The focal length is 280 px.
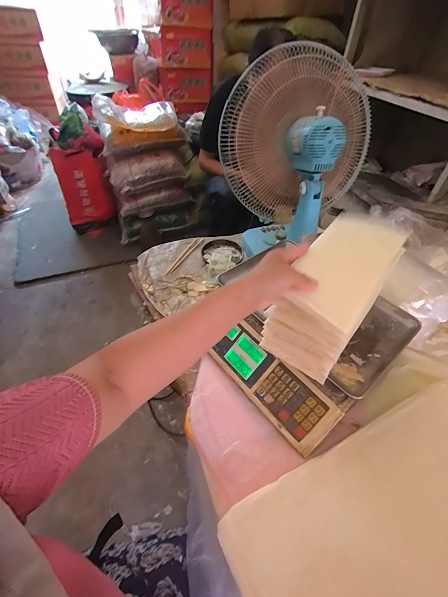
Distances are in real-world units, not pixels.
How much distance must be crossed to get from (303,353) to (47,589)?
1.203ft

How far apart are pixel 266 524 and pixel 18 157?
9.121 feet

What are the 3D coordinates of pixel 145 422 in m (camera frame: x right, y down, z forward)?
(-0.276, 0.437, 1.004)

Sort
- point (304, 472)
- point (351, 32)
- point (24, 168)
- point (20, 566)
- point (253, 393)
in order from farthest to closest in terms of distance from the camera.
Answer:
point (24, 168), point (351, 32), point (253, 393), point (304, 472), point (20, 566)

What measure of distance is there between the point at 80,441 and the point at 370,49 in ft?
6.29

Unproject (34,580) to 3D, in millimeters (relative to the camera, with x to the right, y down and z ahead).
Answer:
(-116, 172, 173)

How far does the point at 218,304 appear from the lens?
13.97 inches

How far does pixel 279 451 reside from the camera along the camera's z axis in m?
0.47

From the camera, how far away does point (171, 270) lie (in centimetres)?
87.5

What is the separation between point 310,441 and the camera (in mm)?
459

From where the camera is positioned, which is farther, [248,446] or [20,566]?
[248,446]

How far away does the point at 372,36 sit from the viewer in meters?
1.32

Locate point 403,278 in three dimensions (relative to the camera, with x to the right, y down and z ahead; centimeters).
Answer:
(37.9, -4.2, 60.0)

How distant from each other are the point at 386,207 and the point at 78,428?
0.88 meters

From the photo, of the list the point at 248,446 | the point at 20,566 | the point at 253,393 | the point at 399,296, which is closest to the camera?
the point at 20,566

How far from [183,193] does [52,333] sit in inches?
40.60

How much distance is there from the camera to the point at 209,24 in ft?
6.28

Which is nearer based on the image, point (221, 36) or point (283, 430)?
point (283, 430)

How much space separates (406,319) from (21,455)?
609mm

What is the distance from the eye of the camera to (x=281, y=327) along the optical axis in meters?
0.45

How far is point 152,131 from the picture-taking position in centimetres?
146.3

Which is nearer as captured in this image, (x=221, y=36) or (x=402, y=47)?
(x=402, y=47)

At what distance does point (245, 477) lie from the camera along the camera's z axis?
0.44 m
